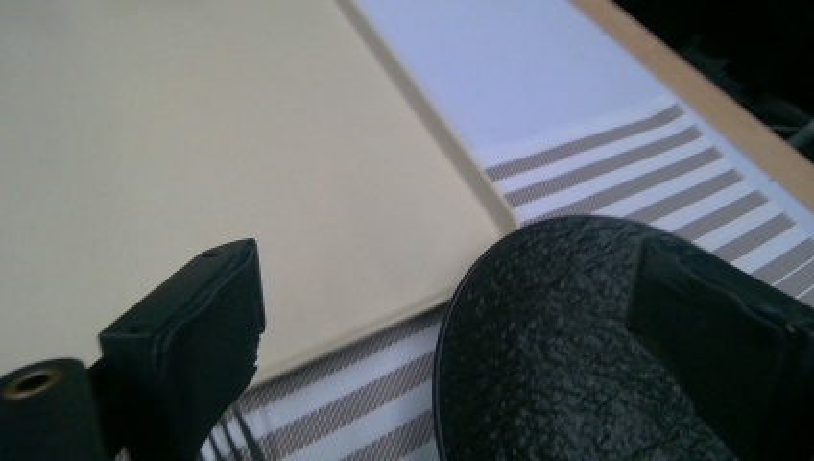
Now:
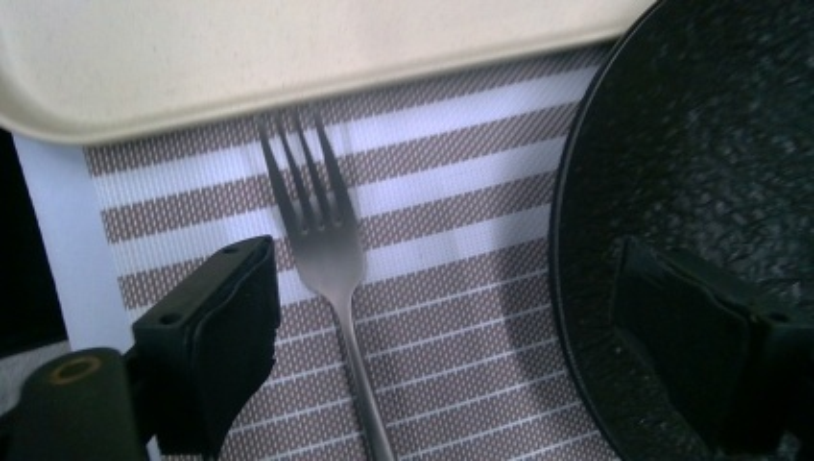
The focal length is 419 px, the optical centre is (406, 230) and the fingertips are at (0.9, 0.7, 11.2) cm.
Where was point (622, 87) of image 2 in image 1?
[463, 332]
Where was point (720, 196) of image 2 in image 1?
[568, 391]
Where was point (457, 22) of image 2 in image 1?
[335, 314]
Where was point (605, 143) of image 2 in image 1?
[464, 374]
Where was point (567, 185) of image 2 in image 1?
[442, 414]
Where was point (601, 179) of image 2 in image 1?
[470, 403]
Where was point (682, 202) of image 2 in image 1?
[542, 404]
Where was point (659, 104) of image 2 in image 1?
[494, 337]
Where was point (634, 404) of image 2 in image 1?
out of view
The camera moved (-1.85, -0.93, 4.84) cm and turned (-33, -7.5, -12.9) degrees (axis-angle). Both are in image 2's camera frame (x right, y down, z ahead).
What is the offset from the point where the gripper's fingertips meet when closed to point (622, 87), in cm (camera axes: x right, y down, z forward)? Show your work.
Same point in image 1: (463, 332)
Lens distortion: small
Without the rotation = (463, 332) rotated by (33, 7.5, 12.9) degrees = (526, 102)
Parallax in x = 526 - 622 = -96 px
Pixels from centre = 526 - 406 = 120 px
Depth = (focal length * move right - pixels from centre * move ahead) / parallax = (419 * (-1.85) - 120 * 4.84) / (-96) = (-775.15 - 580.8) / (-96) = -1355.95 / (-96) = 14.1 cm
Right of the camera = (x - centre x) * depth / focal length = (622 - 406) * 14.1 / 419 = 7.3 cm
Down from the camera = (y - centre y) * depth / focal length = (87 - 230) * 14.1 / 419 = -4.8 cm
From the fingertips = (right, down, depth) - fingertips = (7.3, -4.8, 14.1) - (0.9, 0.7, 11.2) = (6.4, -5.5, 2.9) cm
Between the fingers? no
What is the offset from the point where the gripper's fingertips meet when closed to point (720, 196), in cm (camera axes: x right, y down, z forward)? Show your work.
Same point in image 1: (568, 391)
Lens distortion: small
Without the rotation = (568, 391) rotated by (33, 7.5, 12.9) degrees = (608, 183)
Parallax in x = 608 - 720 = -112 px
Pixels from centre = 608 - 406 = 202 px
Depth = (focal length * move right - pixels from centre * move ahead) / parallax = (419 * (-1.85) - 202 * 4.84) / (-112) = (-775.15 - 977.68) / (-112) = -1752.83 / (-112) = 15.7 cm
Right of the camera ≈ 12.0 cm
Down from the camera ≈ -1.3 cm
From the fingertips = (right, down, depth) - fingertips = (12.0, -1.3, 15.7) - (0.9, 0.7, 11.2) = (11.1, -2.0, 4.5) cm
Between the fingers? no
